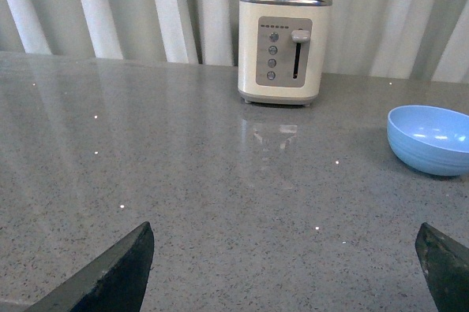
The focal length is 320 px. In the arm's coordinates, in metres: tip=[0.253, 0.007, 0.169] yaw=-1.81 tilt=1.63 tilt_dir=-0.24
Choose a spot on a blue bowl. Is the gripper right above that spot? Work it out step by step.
Blue bowl: at (463, 139)
Going straight down, the gripper lands: below the picture
Offset right in the picture: about 0.290 m
Offset up in the picture: about 0.324 m
Picture right, in the arm's axes = (cos(yaw), sin(yaw)) = (cos(-1.81), sin(-1.81)) = (-0.237, -0.972)
Picture up, in the arm's axes = (-sin(yaw), cos(yaw)) = (0.972, -0.237)
Move = offset right * picture right + offset up * picture up = 0.290 * (-0.237, -0.972) + 0.324 * (0.972, -0.237) = (0.246, -0.359) m
New position = tip + move = (0.253, 0.007) + (0.246, -0.359) = (0.499, -0.352) m
Distance to move = sqrt(0.246^2 + (-0.359)^2) = 0.435 m
Lined up (within 0.02 m)? 0.435 >= 0.02, so no
